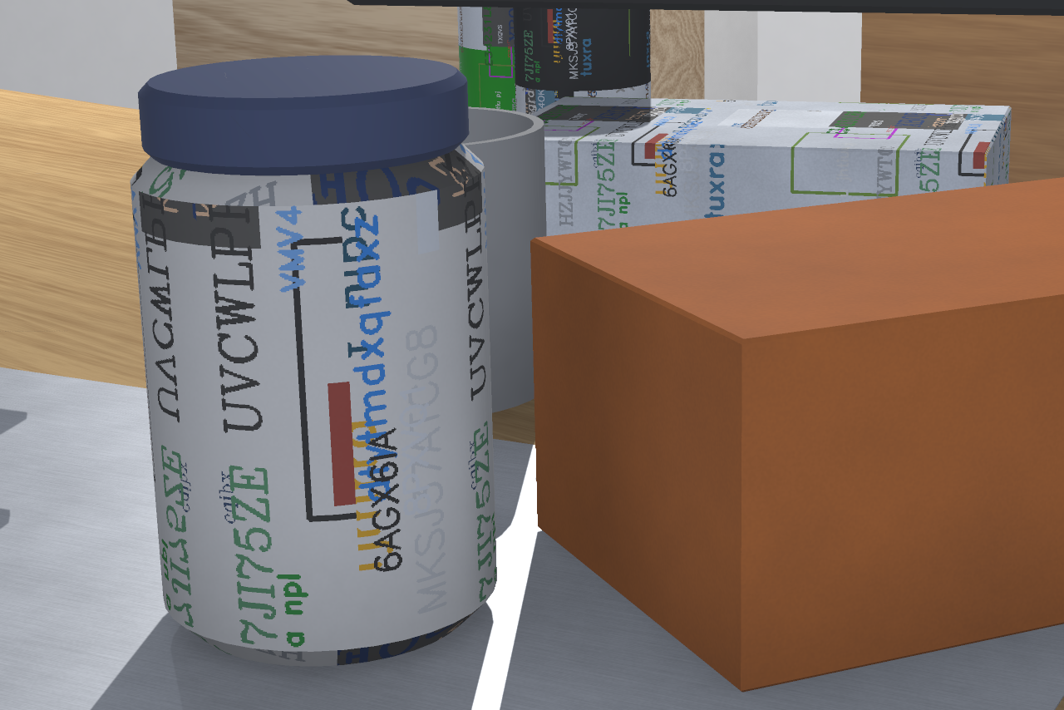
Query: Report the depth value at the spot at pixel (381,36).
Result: approx. 84.4 inches
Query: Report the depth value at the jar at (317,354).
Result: approx. 15.5 inches
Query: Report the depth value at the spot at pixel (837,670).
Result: approx. 16.0 inches
